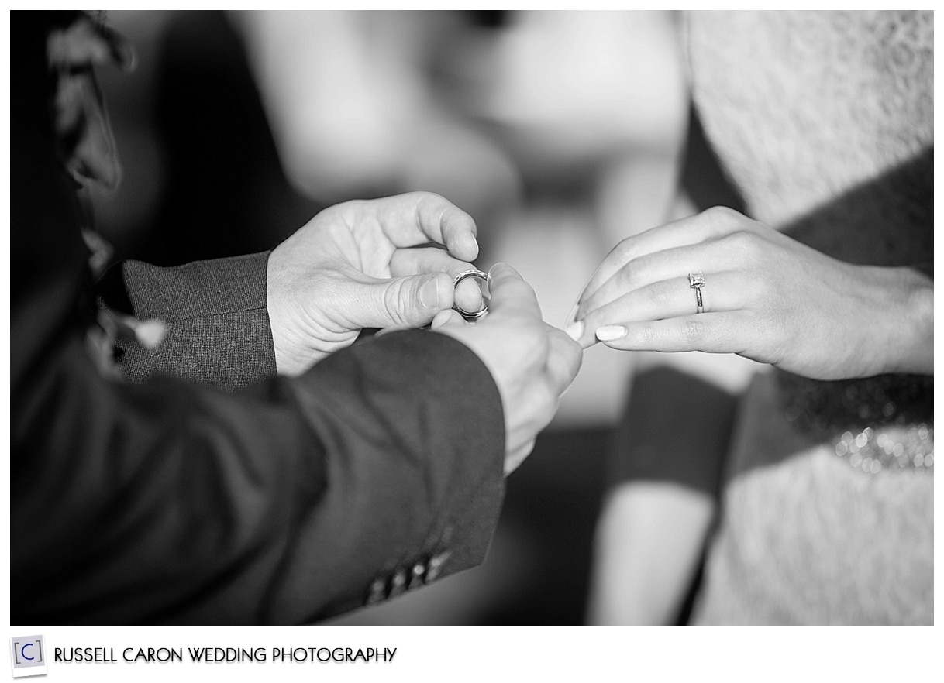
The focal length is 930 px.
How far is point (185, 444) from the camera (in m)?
0.501
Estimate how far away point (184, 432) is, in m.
0.500
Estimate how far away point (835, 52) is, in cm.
74.9
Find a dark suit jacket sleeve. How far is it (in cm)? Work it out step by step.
Location: (225, 459)
Opposite edges: (14, 406), (490, 527)
Apparent span = sqrt((490 - 14)^2 + (527 - 406)^2) = 491 px
True span ≈ 27.0 cm
Distance from the camera = focal length * true span / apparent span = 930 * 27.0 / 491 = 51.1 cm
